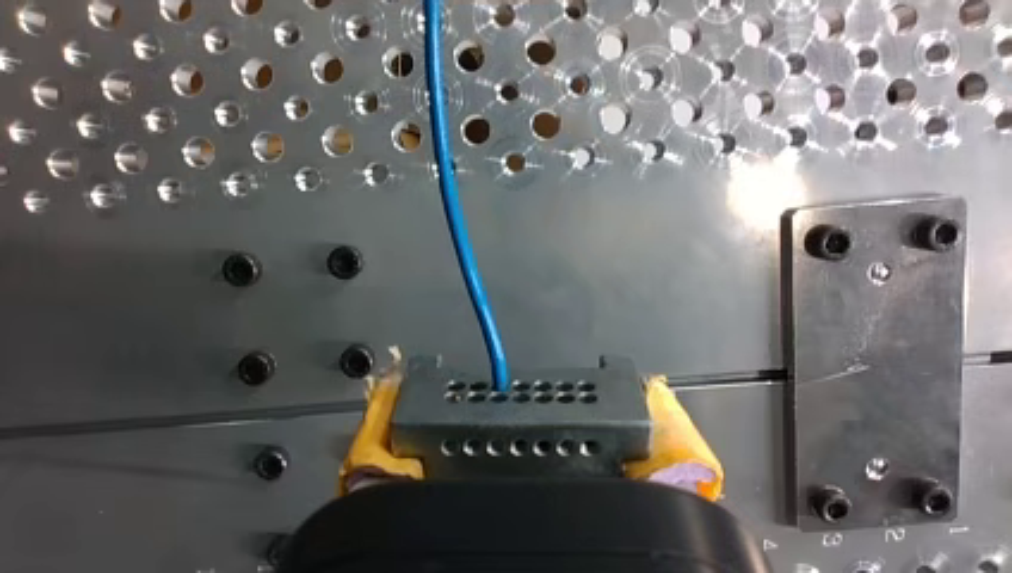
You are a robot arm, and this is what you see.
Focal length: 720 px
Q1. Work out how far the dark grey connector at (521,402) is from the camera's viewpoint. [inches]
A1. 4.6 inches.

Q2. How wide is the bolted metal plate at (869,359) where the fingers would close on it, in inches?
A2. 2.0 inches.

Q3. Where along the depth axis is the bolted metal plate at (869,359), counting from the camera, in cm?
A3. 21.3 centimeters.

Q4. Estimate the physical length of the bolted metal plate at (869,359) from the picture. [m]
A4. 0.100 meters.

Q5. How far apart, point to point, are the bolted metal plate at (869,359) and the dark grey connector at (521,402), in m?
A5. 0.143 meters.

